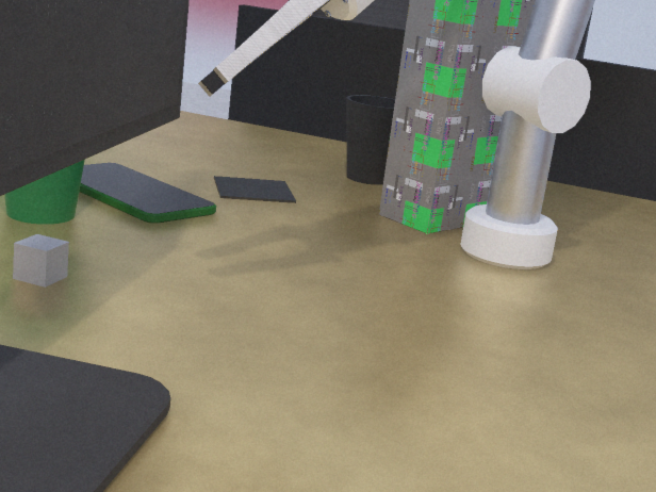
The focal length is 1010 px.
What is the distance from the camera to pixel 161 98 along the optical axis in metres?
0.654

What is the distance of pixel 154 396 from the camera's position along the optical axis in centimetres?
51.6

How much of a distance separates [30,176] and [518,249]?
0.442 meters

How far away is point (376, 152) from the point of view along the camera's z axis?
102.8cm

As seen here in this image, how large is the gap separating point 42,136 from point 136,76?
119 mm

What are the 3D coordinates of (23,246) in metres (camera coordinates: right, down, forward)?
(-0.199, 0.000, 0.663)

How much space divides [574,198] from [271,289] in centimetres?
49.9

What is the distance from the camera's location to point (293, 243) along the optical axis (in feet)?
2.693

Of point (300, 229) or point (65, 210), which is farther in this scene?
point (300, 229)

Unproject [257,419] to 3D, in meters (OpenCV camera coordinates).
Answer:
(-0.037, 0.090, 0.527)

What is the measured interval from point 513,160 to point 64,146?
1.339 feet

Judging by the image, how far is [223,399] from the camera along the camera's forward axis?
0.543m

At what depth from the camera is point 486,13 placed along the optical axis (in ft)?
2.811

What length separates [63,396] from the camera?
50.4 centimetres

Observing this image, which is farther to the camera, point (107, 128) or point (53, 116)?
point (107, 128)

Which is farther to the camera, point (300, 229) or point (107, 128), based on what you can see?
point (300, 229)

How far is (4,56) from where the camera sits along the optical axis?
0.452 m
